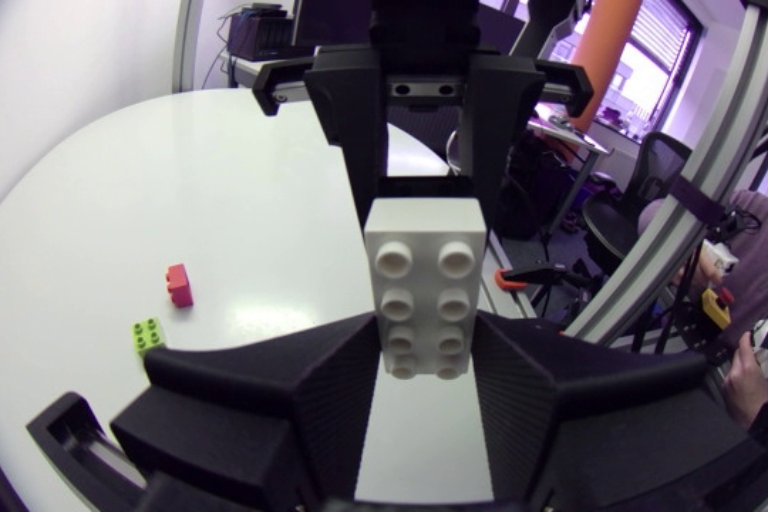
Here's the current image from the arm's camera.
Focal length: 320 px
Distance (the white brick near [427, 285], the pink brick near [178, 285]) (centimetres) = 28.7
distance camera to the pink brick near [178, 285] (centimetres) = 24.5
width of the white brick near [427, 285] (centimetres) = 3.0
